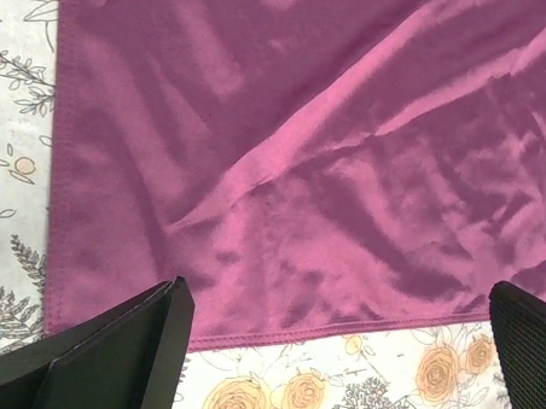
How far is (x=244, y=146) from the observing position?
0.280 m

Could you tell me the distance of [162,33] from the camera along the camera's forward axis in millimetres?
261

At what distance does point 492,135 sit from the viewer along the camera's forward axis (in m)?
0.361

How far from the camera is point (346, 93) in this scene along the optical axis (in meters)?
0.305

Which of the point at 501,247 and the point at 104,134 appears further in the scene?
the point at 501,247

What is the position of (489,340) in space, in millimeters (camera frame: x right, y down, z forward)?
(161, 102, 365)

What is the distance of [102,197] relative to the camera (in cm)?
25.0

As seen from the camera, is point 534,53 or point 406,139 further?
point 534,53

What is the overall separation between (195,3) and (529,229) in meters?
0.289

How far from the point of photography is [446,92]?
1.115 ft

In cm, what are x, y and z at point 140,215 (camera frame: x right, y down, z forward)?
(-6.2, 0.5, 25.7)

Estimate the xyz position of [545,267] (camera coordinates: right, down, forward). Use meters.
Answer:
(0.219, 0.050, 0.391)

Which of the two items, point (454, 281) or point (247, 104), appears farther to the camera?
point (454, 281)

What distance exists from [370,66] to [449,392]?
22.8 centimetres

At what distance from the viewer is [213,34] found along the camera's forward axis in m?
0.272

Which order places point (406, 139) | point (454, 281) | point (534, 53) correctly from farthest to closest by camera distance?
point (534, 53), point (454, 281), point (406, 139)

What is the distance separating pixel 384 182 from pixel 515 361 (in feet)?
0.686

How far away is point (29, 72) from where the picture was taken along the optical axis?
0.237 m

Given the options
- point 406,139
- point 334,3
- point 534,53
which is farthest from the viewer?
point 534,53

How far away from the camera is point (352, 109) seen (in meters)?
0.308

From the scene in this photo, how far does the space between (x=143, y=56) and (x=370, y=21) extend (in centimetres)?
13.8

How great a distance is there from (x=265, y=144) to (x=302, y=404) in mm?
151

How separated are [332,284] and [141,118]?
0.139 meters
